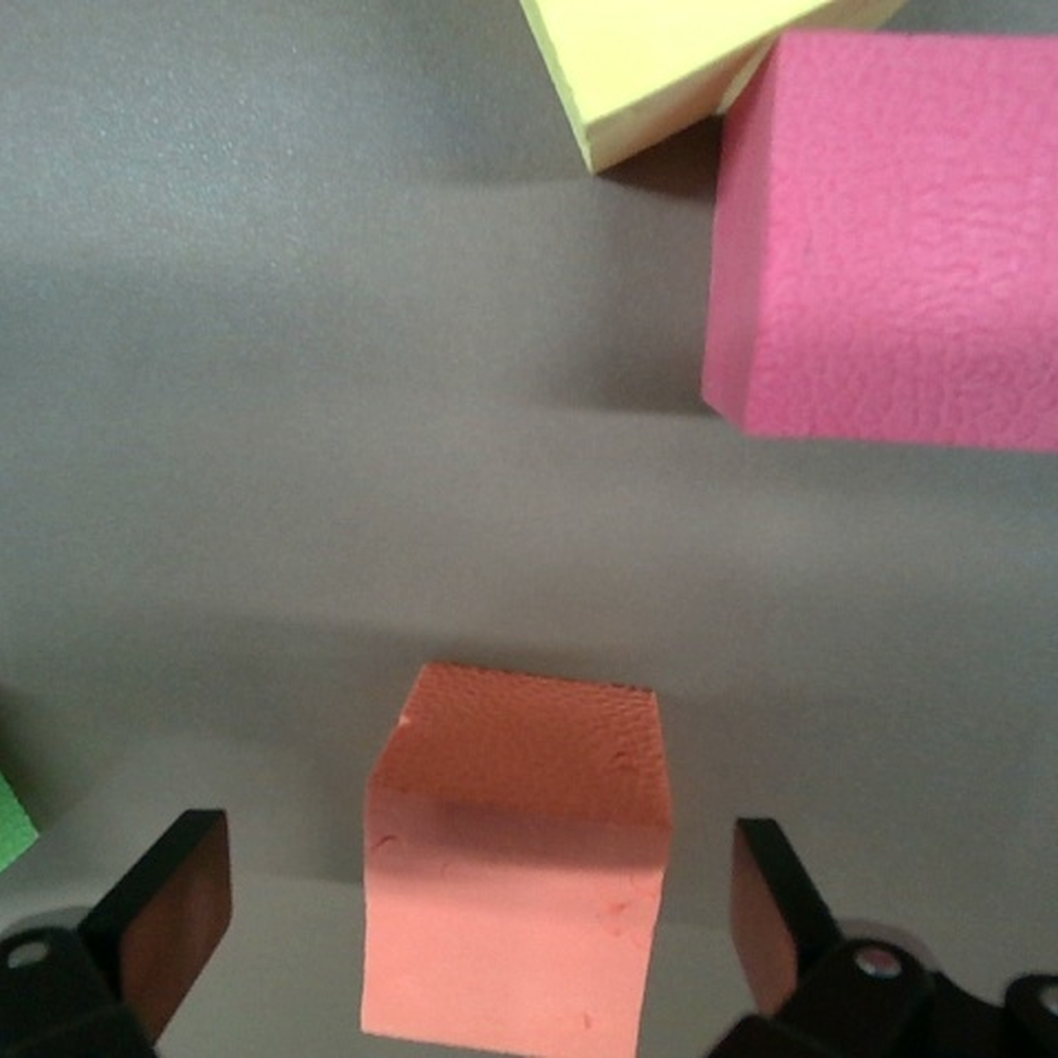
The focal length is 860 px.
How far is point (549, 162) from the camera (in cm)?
18.5
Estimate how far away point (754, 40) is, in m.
0.125
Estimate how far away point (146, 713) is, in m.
0.231
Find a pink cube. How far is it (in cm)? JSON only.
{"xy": [516, 836], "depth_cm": 16.4}
